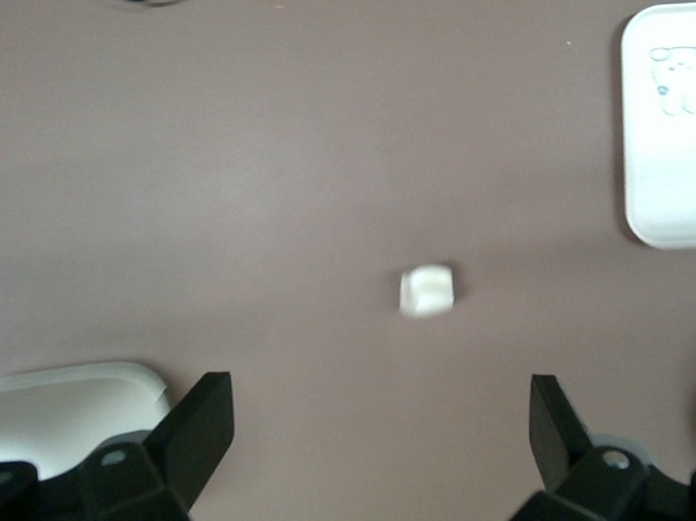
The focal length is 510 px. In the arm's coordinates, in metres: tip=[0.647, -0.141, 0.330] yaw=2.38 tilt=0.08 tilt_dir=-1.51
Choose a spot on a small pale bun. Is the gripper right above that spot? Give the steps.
Small pale bun: pixel (427, 290)
Where the gripper would land: (422, 264)
Error right in the image ≈ 0.004 m
Error up in the image ≈ -0.022 m
Image right, in the arm's axes = (cos(yaw), sin(yaw)) = (cos(2.38), sin(2.38)) = (-0.724, 0.690)
Image up, in the arm's axes = (-sin(yaw), cos(yaw)) = (-0.690, -0.724)
Move = error right * image right + error up * image up = 0.004 * (-0.724, 0.690) + (-0.022) * (-0.690, -0.724) = (0.012, 0.019) m
New position = tip + move = (0.647, -0.141) + (0.012, 0.019) = (0.659, -0.122) m
Distance to move = sqrt(0.012^2 + 0.019^2) = 0.022 m
Lined up (within 0.02 m)? 0.022 >= 0.02, so no
